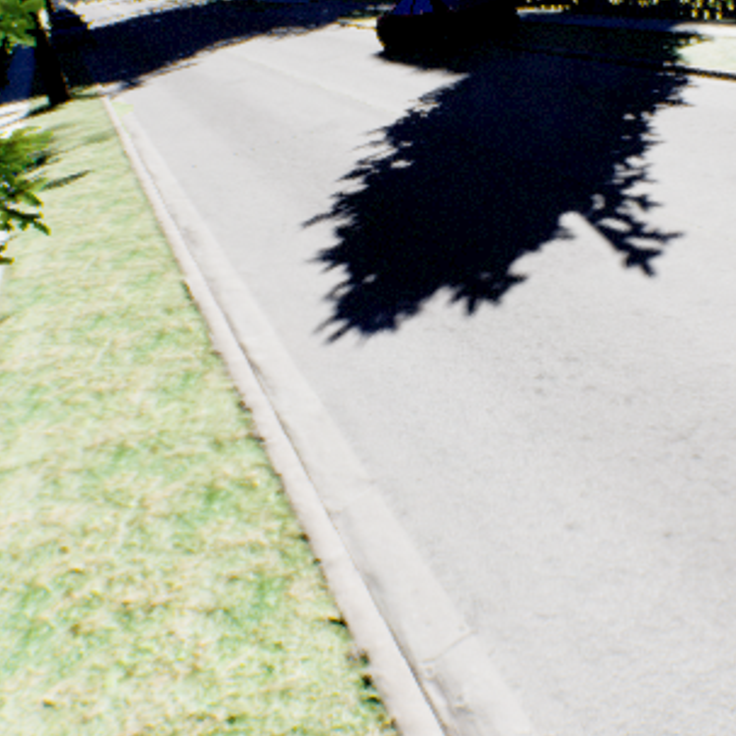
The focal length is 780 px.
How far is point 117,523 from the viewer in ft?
18.0

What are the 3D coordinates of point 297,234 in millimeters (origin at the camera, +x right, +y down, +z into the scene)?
(-839, -1684, 9582)

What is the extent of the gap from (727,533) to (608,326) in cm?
229

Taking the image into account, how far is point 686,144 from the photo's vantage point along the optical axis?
925 centimetres

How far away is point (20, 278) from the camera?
10061 millimetres

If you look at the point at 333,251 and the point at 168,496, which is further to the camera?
the point at 333,251

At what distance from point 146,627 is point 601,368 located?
130 inches

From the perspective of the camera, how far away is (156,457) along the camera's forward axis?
6.00 m

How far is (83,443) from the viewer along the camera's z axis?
6418 mm

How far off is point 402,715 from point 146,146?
14.2 metres

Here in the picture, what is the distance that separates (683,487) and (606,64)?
12.0 metres

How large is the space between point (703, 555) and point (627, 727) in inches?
39.7

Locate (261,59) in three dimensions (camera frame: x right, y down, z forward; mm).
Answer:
(-3392, -9800, 23860)

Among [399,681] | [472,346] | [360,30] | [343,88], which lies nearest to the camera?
[399,681]

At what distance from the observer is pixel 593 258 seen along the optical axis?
23.6 feet

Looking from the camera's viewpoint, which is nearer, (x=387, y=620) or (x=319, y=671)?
(x=319, y=671)

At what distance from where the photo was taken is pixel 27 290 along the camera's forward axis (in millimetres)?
9626

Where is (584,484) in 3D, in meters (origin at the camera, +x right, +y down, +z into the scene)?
(1.32, 0.67, 4.78)

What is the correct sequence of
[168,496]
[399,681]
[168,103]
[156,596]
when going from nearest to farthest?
[399,681] < [156,596] < [168,496] < [168,103]

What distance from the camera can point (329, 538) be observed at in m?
4.84

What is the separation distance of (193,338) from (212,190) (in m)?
5.22

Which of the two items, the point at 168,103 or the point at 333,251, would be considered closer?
the point at 333,251

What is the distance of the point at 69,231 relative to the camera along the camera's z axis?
37.2 ft
